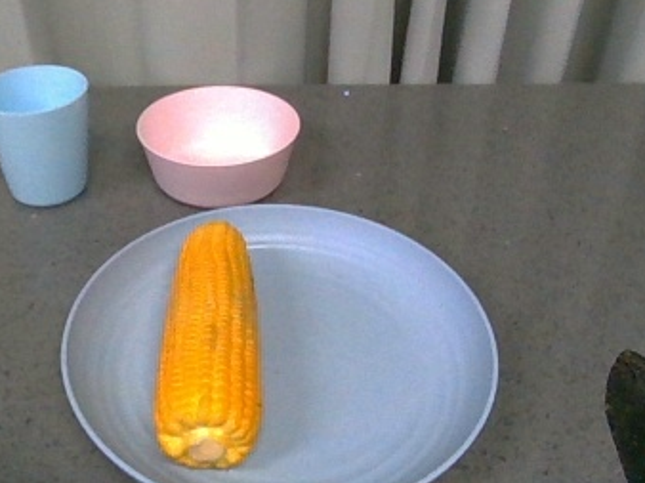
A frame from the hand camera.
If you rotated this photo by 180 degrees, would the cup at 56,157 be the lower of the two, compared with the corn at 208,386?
yes

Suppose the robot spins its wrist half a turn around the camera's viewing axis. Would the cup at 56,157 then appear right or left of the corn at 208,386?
right

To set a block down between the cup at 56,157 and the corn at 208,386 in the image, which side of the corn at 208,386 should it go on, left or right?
left

